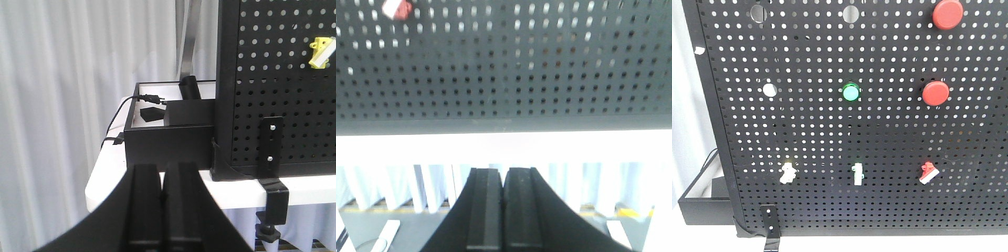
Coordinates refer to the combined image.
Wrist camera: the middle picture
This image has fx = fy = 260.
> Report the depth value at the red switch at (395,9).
27.8 centimetres.
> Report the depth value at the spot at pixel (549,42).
29.9 centimetres.
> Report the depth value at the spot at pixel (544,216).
7.8 centimetres.
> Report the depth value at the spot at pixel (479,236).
7.1 centimetres.
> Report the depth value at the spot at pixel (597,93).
32.5 centimetres.
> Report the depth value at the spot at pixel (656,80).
31.5 centimetres.
